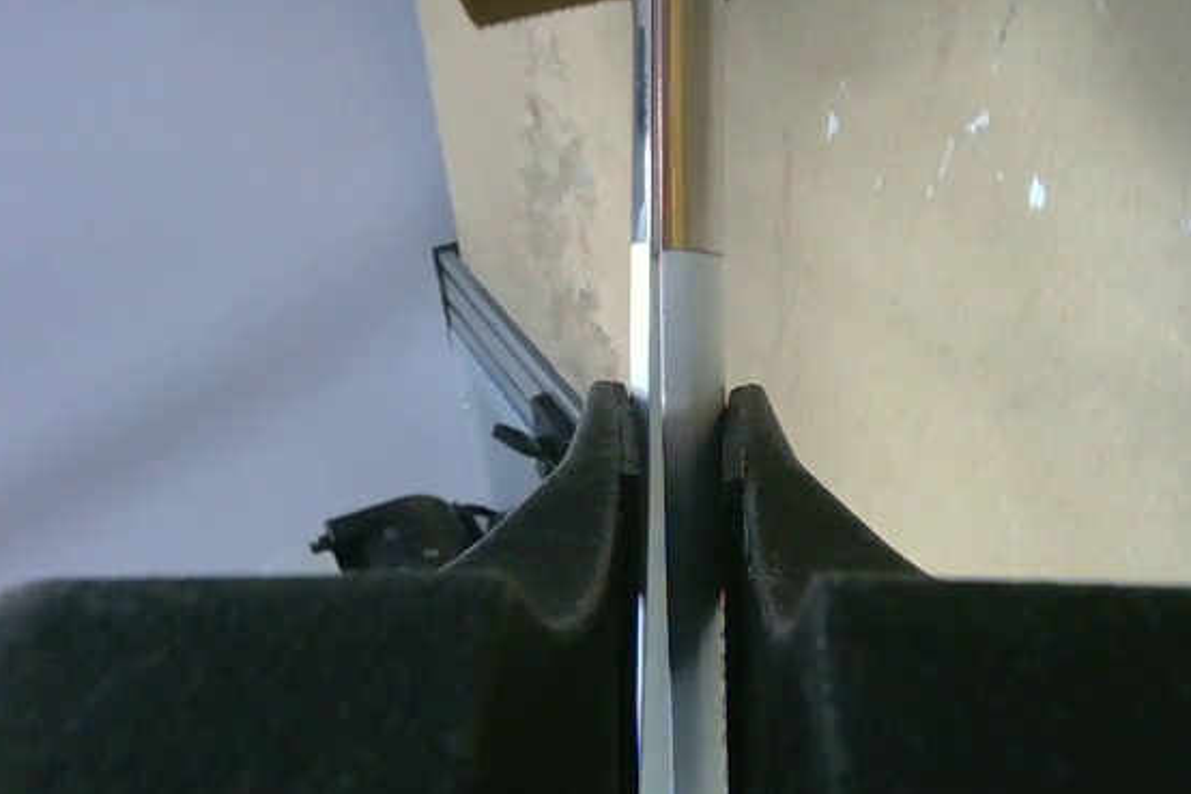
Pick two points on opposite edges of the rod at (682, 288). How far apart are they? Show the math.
Actual span: about 1.2 cm
Opposite edges: (632, 288), (720, 288)
Span in the image = 720 - 632 = 88 px
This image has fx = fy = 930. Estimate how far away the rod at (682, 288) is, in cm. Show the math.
Depth = focal length * actual span / span in the image = 930 * 1.2 / 88 = 12.7 cm
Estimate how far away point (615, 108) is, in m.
0.38
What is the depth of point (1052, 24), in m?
0.19
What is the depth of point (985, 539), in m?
0.26
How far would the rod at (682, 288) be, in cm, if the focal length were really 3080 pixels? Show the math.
Depth = focal length * actual span / span in the image = 3080 * 1.2 / 88 = 42.0 cm
